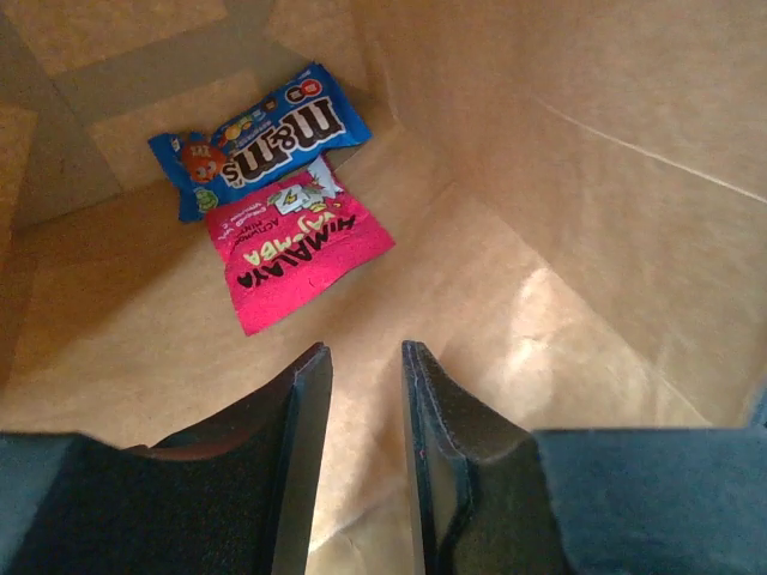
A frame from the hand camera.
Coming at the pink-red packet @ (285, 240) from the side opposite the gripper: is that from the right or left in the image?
left
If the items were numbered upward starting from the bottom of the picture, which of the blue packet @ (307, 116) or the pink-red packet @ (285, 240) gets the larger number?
the blue packet
